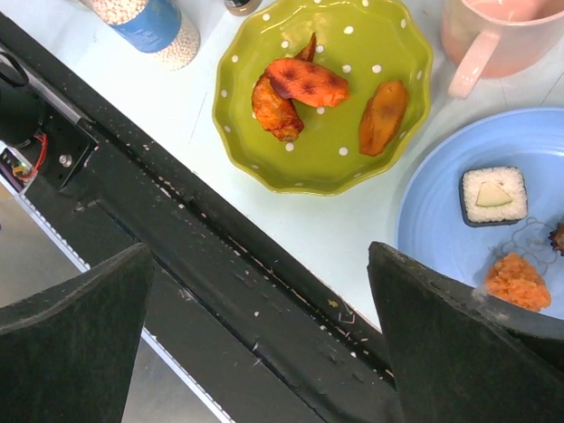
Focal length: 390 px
If the bead-filled jar seen at (x=138, y=11) tows the pink cup seen at (x=504, y=24) behind it, which way is the pair heading in the image, right or left?
Left
Suppose the pink cup seen at (x=504, y=24) is moved to where the bead-filled jar seen at (x=138, y=11) now sits. Which way does it go in the image, left or right?
Left
